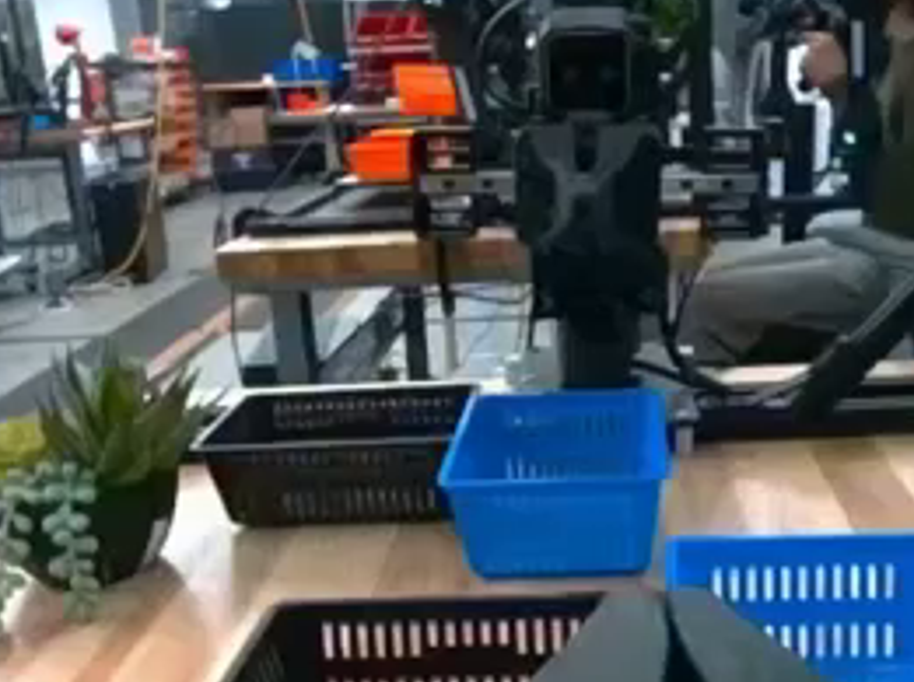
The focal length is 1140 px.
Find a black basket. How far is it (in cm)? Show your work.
Position in the image: (323, 456)
Opposite edges: (205, 461), (446, 452)
Size in pixels = sqrt((446 - 205)^2 + (461 - 452)^2) = 241 px
Physical size ≈ 13.5 cm
Depth = focal length * physical size / size in pixels = 1140 * 13.5 / 241 = 63.9 cm
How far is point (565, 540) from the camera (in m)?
0.567
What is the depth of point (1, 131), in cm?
431.4
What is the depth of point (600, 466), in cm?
68.3
